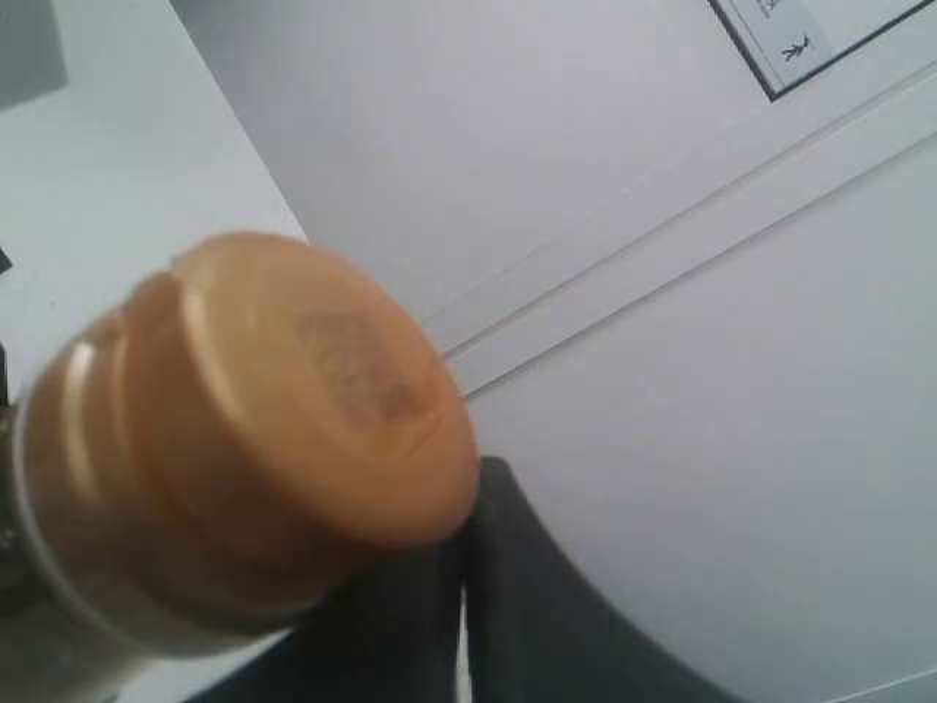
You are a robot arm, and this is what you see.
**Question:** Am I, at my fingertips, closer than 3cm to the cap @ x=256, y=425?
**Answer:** No.

